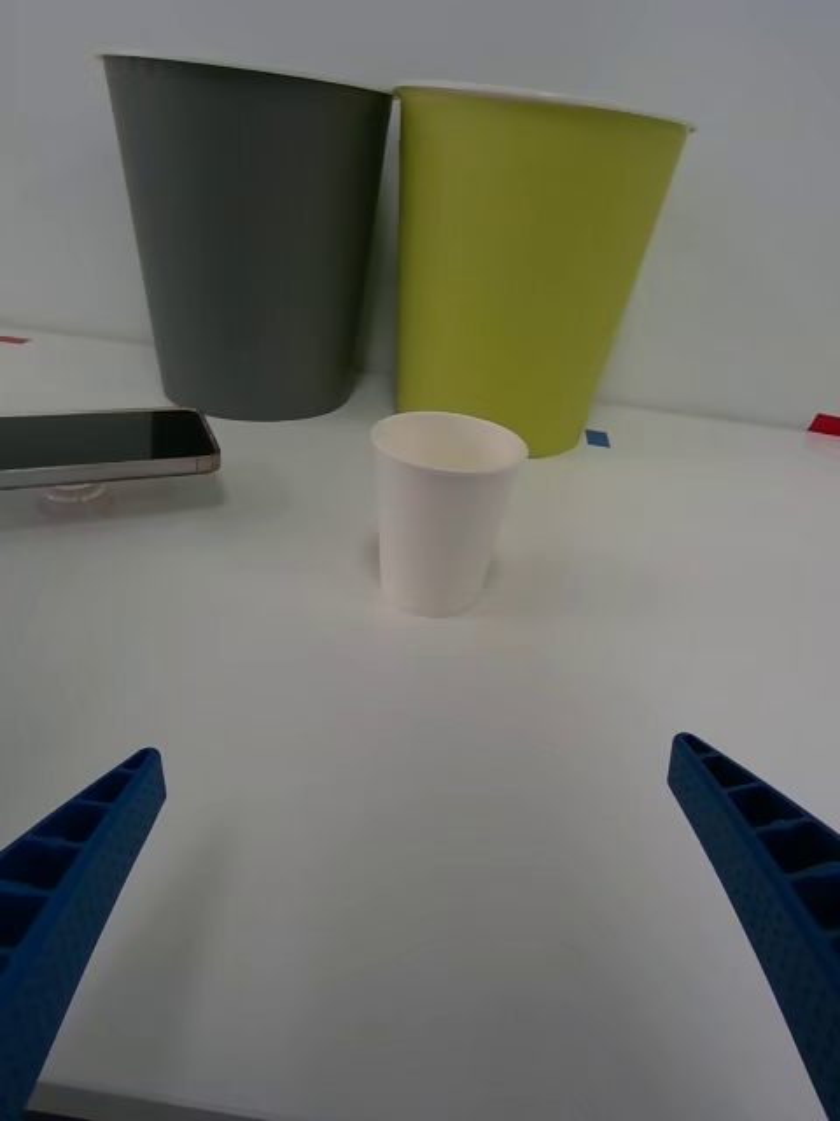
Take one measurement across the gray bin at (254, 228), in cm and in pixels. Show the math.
True size ≈ 16.6 cm
Edges: (136, 229), (366, 261)
Apparent size = √((366 - 136)² + (261 - 229)²) = 232 px
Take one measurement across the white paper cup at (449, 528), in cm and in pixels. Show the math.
True size ≈ 9.9 cm
Edges: (449, 414), (449, 613)
Apparent size = 613 - 414 = 199 px
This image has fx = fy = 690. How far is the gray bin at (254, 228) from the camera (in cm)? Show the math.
Depth = focal length × true size / apparent size = 690 × 16.6 / 232 = 49.4 cm
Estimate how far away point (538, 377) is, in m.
0.49
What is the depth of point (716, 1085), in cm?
17.5
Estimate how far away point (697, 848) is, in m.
0.24
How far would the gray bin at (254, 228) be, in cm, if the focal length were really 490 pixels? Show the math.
Depth = focal length × true size / apparent size = 490 × 16.6 / 232 = 35.1 cm
